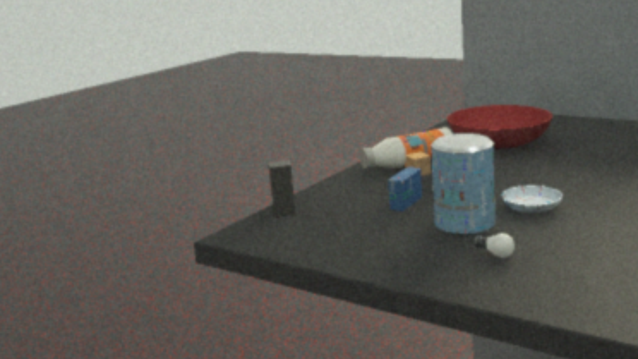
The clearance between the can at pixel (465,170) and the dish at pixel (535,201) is 34mm.
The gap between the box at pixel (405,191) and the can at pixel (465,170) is 60mm.
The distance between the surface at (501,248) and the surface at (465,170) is 105mm.
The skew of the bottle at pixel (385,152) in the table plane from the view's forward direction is 69 degrees.
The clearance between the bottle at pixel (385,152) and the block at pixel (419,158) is 8mm.
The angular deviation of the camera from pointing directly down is 72 degrees.
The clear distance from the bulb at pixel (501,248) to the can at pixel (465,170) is 42mm.
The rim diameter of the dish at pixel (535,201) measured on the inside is 74mm.
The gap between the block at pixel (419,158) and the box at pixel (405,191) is 88mm.
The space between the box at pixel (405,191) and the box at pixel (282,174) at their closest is 128mm.
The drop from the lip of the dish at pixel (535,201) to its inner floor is 12mm.
